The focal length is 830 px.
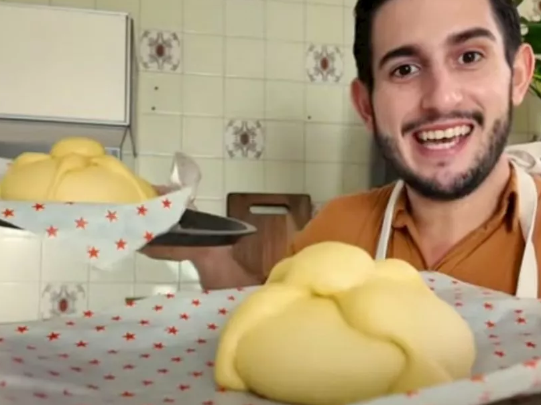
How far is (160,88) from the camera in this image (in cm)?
203

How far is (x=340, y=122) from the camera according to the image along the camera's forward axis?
2.10 meters

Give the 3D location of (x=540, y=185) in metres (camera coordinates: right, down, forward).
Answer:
(0.33, -0.02, 1.00)

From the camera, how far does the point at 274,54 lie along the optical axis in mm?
2097

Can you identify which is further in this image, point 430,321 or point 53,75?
point 53,75

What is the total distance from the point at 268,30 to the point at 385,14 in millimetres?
1115

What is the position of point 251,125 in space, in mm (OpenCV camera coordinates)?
(-48, -191, 2060)

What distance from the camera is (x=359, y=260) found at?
65 centimetres

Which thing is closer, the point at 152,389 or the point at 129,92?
the point at 152,389

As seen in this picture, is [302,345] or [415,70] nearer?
[302,345]

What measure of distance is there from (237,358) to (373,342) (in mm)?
108

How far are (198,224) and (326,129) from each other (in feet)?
3.96

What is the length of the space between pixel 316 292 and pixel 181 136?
141 centimetres

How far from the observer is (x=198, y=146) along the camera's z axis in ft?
6.65

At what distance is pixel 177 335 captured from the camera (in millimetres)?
745

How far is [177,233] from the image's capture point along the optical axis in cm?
89

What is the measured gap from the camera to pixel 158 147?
2.01 metres

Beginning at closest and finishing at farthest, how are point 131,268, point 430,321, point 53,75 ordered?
point 430,321
point 53,75
point 131,268

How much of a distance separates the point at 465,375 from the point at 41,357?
0.33m

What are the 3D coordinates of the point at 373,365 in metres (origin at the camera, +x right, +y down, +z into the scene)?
(0.07, 0.12, 0.60)

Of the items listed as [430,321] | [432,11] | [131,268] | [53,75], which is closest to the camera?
[430,321]

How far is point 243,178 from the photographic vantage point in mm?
2038

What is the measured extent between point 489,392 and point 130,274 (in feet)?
5.29
